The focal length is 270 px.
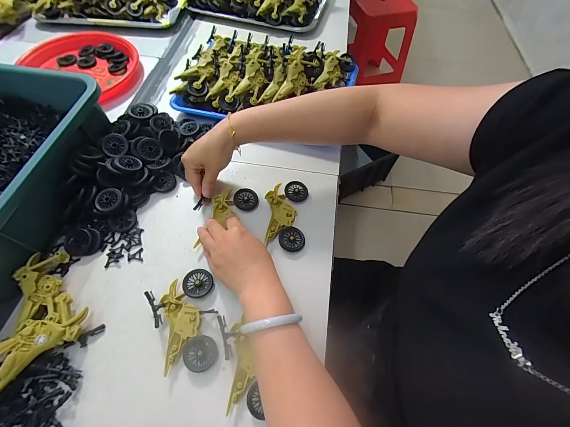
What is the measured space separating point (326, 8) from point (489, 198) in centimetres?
77.6

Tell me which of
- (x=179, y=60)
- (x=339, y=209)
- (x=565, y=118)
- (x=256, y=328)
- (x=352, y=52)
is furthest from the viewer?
(x=352, y=52)

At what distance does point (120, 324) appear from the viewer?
1.105 ft

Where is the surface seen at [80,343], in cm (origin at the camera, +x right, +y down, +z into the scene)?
(-24.5, 15.6, 31.9)

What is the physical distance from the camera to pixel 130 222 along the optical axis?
399 millimetres

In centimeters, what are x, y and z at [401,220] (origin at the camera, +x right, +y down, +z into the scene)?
(59.1, 3.3, 135.1)

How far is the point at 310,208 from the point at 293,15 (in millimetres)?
539

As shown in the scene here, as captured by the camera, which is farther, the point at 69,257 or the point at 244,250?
the point at 69,257

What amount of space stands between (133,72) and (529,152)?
0.68m

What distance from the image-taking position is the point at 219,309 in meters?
0.34

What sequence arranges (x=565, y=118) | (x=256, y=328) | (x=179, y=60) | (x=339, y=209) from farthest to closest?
1. (x=339, y=209)
2. (x=179, y=60)
3. (x=256, y=328)
4. (x=565, y=118)

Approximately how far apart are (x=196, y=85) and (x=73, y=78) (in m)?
0.18

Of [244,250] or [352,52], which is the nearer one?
[244,250]

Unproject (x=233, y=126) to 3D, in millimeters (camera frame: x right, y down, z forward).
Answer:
(-69, -117, 357)

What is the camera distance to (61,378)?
0.30 m

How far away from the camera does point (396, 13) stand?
1.37 m

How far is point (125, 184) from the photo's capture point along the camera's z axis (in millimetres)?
406

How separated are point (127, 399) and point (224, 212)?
0.25m

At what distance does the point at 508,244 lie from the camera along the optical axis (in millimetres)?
191

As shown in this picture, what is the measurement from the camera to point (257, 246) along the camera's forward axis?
1.096 feet

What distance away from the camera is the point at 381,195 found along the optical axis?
1.41 m
